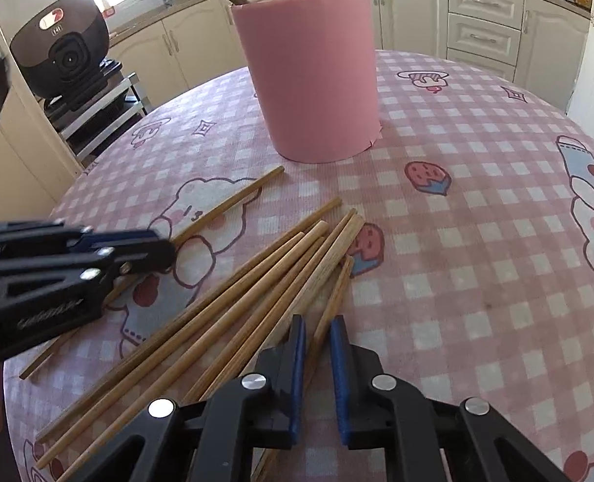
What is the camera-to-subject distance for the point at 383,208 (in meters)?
0.159

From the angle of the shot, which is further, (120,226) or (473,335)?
(120,226)

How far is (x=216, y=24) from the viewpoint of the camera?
1.411 metres

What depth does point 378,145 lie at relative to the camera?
19.1cm

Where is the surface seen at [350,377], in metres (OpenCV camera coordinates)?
(0.015, 0.040, 0.081)

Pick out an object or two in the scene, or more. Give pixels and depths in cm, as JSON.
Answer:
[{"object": "pink cup", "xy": [311, 74], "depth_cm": 14.2}]

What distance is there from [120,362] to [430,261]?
0.169 meters

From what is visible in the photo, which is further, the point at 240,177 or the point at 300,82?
the point at 240,177

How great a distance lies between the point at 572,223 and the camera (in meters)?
0.124

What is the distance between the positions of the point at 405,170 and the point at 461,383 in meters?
0.126

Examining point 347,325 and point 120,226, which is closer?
point 347,325

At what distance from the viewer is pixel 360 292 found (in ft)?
0.436

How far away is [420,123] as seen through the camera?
20.0 cm

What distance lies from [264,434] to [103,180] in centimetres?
28.4

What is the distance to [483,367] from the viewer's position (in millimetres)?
99

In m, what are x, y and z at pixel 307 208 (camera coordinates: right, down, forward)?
(0.006, -0.018, 0.170)

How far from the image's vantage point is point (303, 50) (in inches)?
5.13

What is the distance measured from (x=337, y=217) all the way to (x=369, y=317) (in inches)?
2.34
